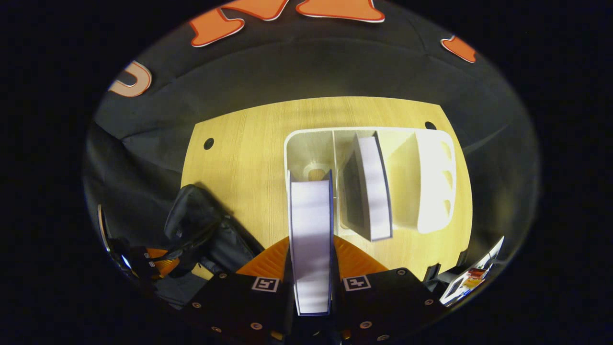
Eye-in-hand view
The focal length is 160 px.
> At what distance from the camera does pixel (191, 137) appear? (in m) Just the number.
0.530
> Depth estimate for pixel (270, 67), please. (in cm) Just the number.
28.5
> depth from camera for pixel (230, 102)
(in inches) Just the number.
17.0
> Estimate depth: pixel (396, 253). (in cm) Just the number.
33.8
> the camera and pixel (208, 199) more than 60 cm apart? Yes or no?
no
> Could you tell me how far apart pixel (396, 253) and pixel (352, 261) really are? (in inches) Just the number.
15.0
